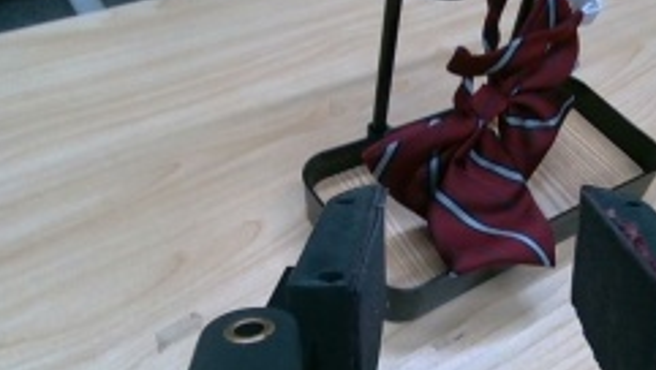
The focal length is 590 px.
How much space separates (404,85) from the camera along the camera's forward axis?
410 millimetres

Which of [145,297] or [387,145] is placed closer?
[387,145]

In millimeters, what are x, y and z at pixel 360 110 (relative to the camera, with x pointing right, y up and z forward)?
(23, 49, 392)

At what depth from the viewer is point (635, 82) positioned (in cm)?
41.7

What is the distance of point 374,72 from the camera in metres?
0.420

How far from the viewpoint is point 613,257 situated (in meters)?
0.080

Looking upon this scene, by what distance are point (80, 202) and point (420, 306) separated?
0.190 metres

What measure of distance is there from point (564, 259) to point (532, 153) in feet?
0.206

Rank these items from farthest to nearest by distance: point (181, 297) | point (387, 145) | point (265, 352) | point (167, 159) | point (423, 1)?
point (423, 1), point (167, 159), point (181, 297), point (387, 145), point (265, 352)

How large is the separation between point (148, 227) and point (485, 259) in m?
0.176

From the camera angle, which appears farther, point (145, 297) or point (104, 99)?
point (104, 99)

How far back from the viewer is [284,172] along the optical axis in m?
0.353

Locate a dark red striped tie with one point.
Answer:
(488, 153)

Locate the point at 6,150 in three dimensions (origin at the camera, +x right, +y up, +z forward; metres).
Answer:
(-0.177, 0.019, 0.363)

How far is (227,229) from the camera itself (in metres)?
0.324

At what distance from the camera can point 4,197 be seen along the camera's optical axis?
34.0 cm

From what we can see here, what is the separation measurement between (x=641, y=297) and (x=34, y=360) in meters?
0.270

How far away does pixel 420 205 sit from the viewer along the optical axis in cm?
29.7
